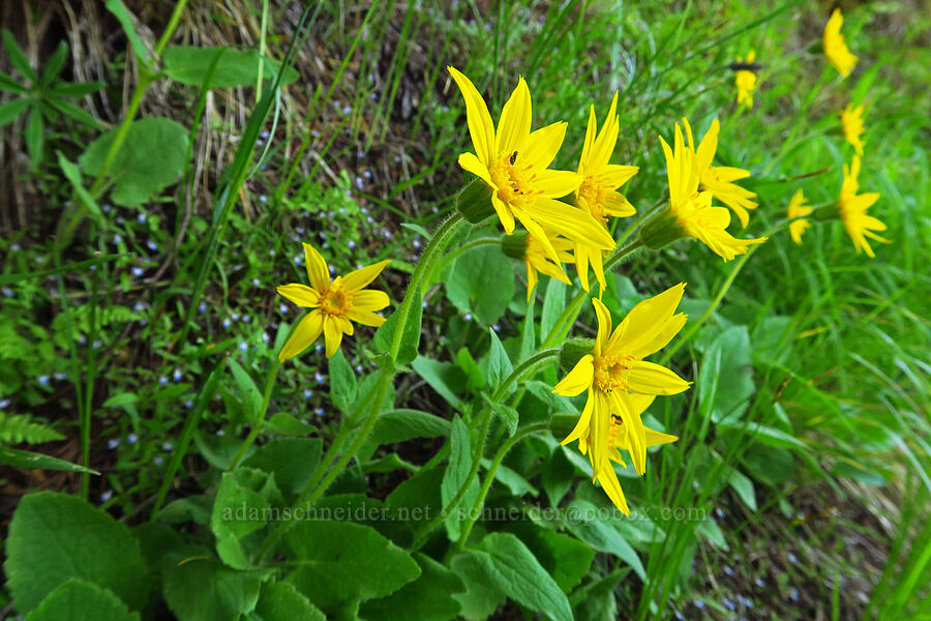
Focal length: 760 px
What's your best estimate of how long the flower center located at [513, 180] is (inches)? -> About 0.6 in
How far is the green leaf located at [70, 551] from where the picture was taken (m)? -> About 0.270 m
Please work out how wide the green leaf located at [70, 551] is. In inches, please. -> About 2.0 in
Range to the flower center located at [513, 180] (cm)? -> About 22.4 cm
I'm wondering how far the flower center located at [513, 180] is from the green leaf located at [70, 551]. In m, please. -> About 0.204 m
